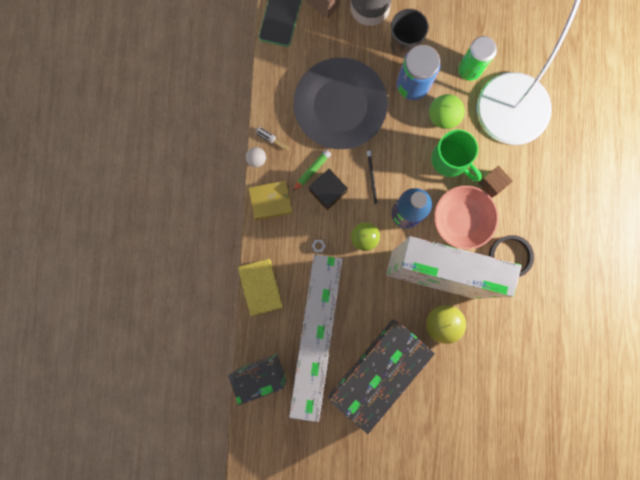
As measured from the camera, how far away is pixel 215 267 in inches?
90.16

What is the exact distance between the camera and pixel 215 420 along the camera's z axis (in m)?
2.243

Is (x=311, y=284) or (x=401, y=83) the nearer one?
(x=311, y=284)

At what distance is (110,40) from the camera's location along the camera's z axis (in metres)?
2.364

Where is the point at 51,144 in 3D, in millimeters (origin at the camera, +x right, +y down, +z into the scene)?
(-897, -319, 2329)

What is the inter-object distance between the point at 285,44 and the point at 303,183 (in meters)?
0.315

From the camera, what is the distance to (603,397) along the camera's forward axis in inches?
58.03

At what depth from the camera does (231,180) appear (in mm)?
2318

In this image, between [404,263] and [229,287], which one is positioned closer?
[404,263]

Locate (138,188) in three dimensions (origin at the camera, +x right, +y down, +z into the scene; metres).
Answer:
(-0.603, -0.171, 2.315)

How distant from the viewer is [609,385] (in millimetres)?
1476

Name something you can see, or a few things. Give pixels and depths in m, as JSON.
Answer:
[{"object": "cup", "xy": [407, 31], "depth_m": 1.530}, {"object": "jar", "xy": [418, 72], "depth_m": 1.387}]

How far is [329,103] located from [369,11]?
0.688 feet

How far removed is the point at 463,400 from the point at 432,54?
719 mm

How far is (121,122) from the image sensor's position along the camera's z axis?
2337 mm

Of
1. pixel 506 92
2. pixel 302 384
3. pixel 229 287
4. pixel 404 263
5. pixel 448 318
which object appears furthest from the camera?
pixel 229 287

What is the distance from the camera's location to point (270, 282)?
1462mm

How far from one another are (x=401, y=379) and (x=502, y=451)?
0.950ft
